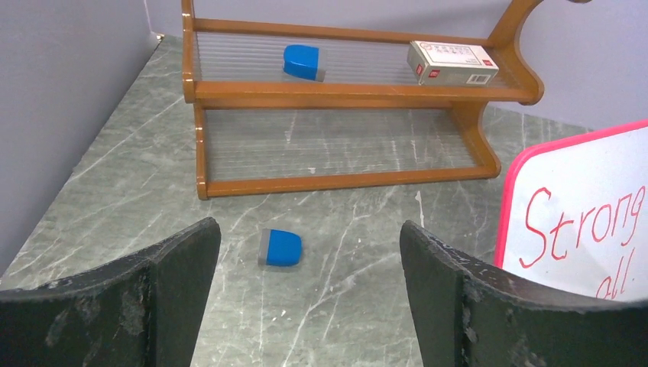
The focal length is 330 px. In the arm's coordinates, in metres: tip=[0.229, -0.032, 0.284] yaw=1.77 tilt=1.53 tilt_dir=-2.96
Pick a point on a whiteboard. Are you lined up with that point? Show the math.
Whiteboard: pixel (572, 235)
Going straight down, the gripper lands at: (264, 345)
Offset right in the image ≈ 0.257 m
Offset up in the image ≈ 0.067 m
Image right, in the arm's axes = (cos(yaw), sin(yaw)) = (cos(1.77), sin(1.77)) = (-0.198, 0.980)
Image up, in the arm's axes = (-sin(yaw), cos(yaw)) = (-0.980, -0.198)
Move = offset right × image right + offset up × image up = 0.257 × (-0.198, 0.980) + 0.067 × (-0.980, -0.198) = (-0.117, 0.239) m
New position = tip + move = (0.229, -0.032) + (-0.117, 0.239) = (0.112, 0.207) m
Distance to move = √((-0.117)² + 0.239²) = 0.266 m
Lined up (within 0.02 m)? 0.266 ≥ 0.02, so no
